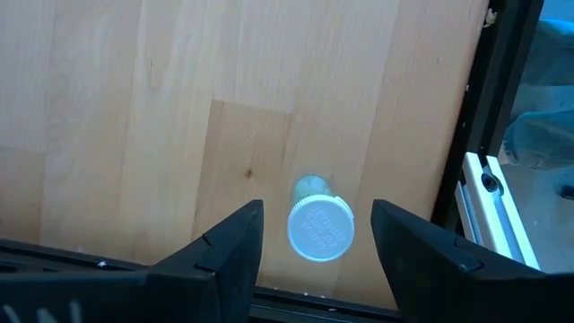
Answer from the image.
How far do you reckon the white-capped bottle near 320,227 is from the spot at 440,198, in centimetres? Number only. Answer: 10.3
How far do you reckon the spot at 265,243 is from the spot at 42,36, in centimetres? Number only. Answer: 17.7
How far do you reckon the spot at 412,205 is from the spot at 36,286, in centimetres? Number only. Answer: 18.1
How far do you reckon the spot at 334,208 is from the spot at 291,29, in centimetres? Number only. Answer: 10.7
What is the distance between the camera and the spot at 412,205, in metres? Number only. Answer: 0.181
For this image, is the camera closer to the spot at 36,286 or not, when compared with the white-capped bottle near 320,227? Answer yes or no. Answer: yes
